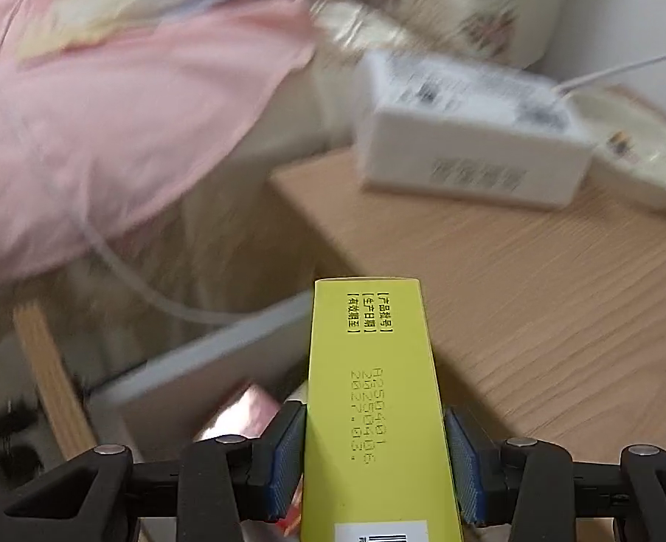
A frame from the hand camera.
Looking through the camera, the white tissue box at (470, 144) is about 11 in away.
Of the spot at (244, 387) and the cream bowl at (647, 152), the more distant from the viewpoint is the cream bowl at (647, 152).
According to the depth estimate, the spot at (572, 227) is 13 in from the camera.
